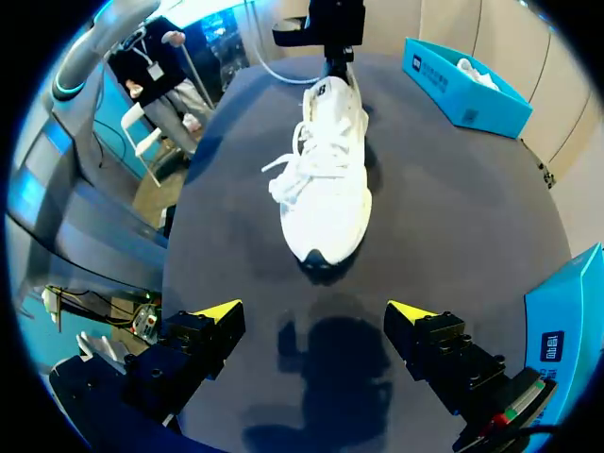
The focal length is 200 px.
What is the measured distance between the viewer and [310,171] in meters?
0.192

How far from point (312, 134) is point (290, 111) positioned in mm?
265

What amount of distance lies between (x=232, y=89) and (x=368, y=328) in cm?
80.0

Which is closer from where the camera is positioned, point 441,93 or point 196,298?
point 196,298

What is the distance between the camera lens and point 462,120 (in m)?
0.324

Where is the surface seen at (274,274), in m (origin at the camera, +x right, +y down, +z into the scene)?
(-0.057, 0.057, 0.263)

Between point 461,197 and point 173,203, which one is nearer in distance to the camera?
point 461,197

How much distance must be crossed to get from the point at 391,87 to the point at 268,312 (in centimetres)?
62.1

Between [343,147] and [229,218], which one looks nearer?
[343,147]

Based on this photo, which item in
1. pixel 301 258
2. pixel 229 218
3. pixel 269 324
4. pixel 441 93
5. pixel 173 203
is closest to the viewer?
pixel 301 258

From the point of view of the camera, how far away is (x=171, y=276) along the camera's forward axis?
27.8 centimetres

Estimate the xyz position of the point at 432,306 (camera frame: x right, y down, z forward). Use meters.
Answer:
(0.156, 0.099, 0.219)

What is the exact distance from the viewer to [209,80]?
4.662 feet

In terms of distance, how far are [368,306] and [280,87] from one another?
1.999ft

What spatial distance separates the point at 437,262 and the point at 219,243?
33.0 cm

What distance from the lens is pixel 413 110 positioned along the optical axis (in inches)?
14.77

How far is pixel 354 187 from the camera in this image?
19.7 cm

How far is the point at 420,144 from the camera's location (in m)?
0.328

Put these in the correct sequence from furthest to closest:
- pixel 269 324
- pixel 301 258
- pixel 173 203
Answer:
pixel 173 203 > pixel 269 324 > pixel 301 258

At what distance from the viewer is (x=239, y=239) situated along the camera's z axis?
29.0 cm

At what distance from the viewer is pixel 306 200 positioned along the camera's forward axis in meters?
0.194

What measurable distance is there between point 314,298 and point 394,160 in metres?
0.264

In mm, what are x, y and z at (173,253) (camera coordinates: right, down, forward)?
(-262, 39, 296)
